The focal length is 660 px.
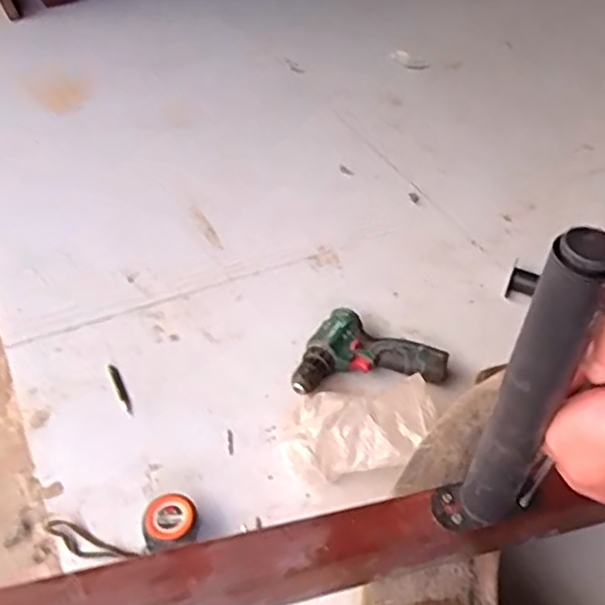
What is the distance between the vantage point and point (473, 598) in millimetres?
518

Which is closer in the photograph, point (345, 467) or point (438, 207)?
point (345, 467)

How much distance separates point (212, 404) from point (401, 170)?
2.220 ft

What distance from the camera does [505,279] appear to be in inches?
43.14

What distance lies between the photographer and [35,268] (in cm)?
113.6

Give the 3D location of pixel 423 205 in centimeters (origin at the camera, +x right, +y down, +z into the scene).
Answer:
(23.7, -18.8, 126.3)

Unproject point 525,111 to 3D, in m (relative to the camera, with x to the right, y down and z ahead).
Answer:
(0.541, -0.465, 1.561)

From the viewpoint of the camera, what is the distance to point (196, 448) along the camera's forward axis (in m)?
0.854

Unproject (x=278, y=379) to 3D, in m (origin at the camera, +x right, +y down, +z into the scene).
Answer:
(-0.034, 0.108, 0.937)

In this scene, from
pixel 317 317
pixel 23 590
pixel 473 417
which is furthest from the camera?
pixel 317 317

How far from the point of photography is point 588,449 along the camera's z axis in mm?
380

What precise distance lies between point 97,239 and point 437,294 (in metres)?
0.622

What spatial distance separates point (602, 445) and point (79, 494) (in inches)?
24.78

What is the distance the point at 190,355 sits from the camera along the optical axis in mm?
972

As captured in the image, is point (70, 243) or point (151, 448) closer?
point (151, 448)

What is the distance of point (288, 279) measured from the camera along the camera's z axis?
3.546ft

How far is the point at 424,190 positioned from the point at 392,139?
15.6 centimetres

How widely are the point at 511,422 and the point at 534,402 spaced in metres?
0.024

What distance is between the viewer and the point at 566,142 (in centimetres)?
140.2

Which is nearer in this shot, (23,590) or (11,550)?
(23,590)

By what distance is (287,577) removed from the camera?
0.467 meters

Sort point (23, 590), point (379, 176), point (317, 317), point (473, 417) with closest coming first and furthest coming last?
point (23, 590) < point (473, 417) < point (317, 317) < point (379, 176)

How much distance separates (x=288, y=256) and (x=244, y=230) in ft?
0.391
